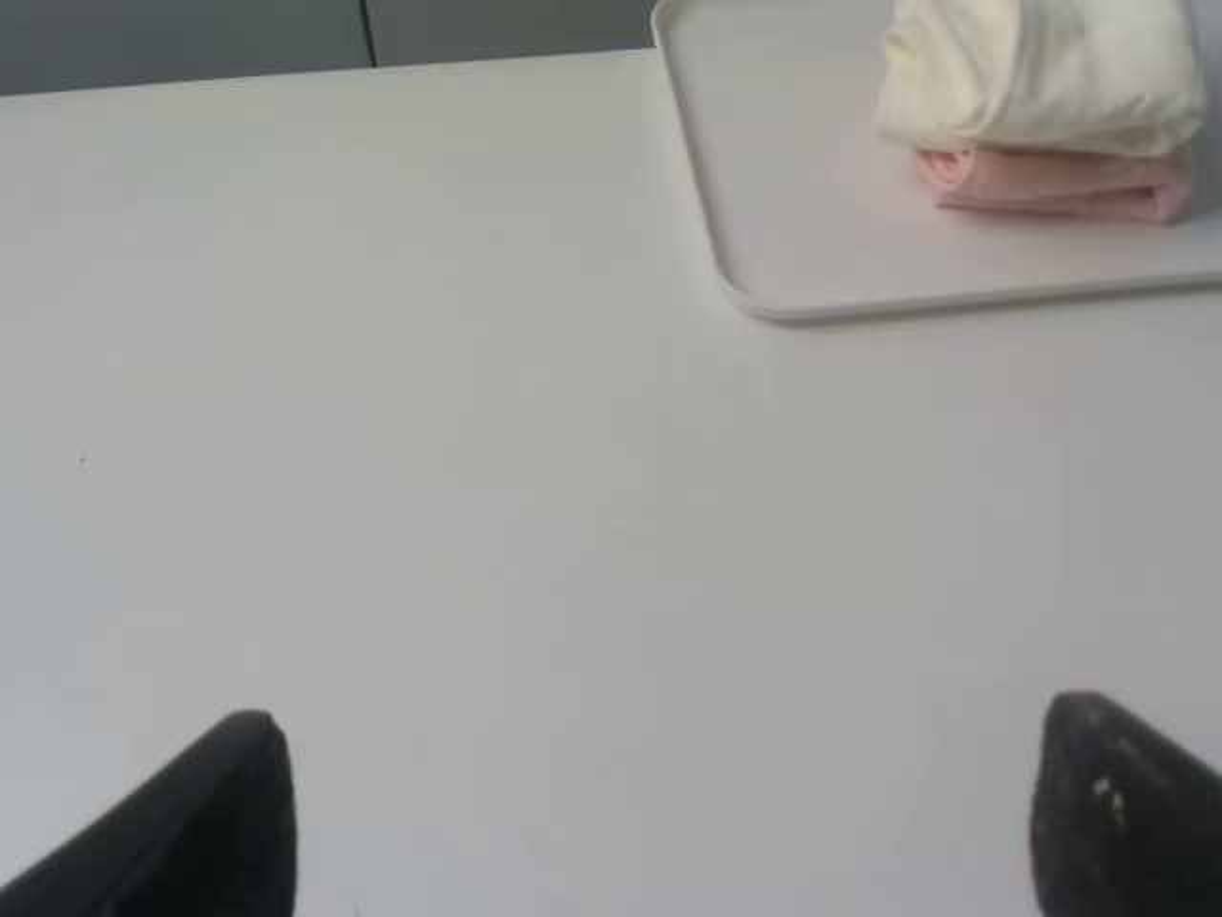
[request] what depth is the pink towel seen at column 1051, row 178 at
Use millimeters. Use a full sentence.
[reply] In this image, the depth of the pink towel seen at column 1051, row 178 is roughly 548 millimeters.
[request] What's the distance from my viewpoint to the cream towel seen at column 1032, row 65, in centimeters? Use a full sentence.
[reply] The distance between the lens and the cream towel seen at column 1032, row 65 is 51.5 centimeters.
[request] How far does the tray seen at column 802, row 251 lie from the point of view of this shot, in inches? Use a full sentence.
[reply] From the lens, the tray seen at column 802, row 251 is about 21.7 inches away.
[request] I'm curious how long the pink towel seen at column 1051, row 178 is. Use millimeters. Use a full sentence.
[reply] The span of the pink towel seen at column 1051, row 178 along its longest direction is 123 millimeters.
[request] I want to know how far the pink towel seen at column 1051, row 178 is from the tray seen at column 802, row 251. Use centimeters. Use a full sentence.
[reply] As the crow flies, the pink towel seen at column 1051, row 178 to the tray seen at column 802, row 251 is 11.9 centimeters.
